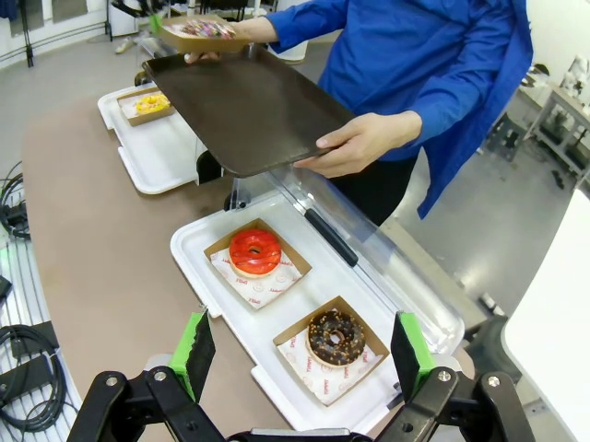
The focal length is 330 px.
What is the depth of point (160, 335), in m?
0.48
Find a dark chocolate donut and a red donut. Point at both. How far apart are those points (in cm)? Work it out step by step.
Dark chocolate donut: at (333, 326), depth ≈ 50.8 cm
Red donut: at (254, 249), depth ≈ 57.1 cm
Gap in the image plane ≈ 17.5 cm
Depth gap = 57.1 - 50.8 = 6.3 cm
Distance = √(gap in the image plane² + depth gap²) = √(17.5² + 6.3²) = 18.6 cm
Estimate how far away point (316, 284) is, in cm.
58.0
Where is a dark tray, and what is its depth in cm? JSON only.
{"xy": [254, 110], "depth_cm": 52.2}
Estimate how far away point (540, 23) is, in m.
3.27
